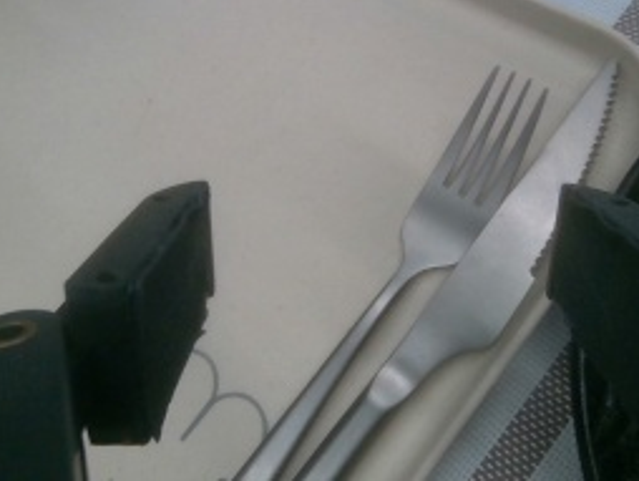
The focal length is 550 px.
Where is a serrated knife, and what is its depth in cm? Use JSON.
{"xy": [466, 313], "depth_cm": 15.8}
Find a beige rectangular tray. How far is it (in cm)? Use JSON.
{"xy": [49, 71], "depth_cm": 24.3}
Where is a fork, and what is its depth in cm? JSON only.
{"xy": [471, 180], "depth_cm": 17.6}
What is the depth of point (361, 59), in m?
0.21
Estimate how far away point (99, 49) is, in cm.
24.1
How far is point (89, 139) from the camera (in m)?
0.22
